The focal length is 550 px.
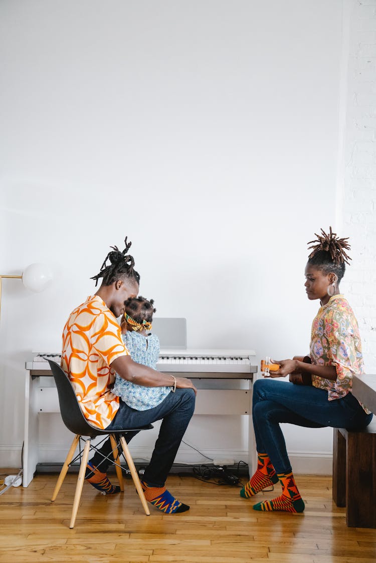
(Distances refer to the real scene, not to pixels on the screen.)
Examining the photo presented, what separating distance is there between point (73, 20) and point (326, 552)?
343 cm

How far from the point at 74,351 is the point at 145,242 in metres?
1.22

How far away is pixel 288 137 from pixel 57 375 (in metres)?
2.13

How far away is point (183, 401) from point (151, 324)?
0.54 meters

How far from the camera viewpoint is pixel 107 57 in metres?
3.64

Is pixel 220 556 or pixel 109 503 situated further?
pixel 109 503

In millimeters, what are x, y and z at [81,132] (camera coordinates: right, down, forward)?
(-700, -978, 3627)

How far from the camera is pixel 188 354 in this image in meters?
3.21

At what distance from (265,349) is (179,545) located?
1.46 m

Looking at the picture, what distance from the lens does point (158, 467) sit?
8.95ft

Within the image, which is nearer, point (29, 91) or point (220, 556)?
point (220, 556)

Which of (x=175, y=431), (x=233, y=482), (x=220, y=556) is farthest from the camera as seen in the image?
(x=233, y=482)

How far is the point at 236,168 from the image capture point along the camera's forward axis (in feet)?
11.8

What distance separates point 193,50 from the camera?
362 centimetres

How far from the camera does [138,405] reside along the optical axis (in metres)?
2.64

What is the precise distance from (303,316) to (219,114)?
1424mm

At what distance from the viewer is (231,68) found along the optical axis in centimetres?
361

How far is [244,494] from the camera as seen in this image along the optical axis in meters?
3.00

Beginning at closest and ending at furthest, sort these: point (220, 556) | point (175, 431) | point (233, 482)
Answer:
point (220, 556)
point (175, 431)
point (233, 482)

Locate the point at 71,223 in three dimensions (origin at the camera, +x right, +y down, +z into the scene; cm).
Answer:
(-76, -38, 361)

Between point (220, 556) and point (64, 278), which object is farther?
point (64, 278)

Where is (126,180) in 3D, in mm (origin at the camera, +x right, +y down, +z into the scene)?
(-402, -663, 3613)

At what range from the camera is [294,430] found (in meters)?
3.55
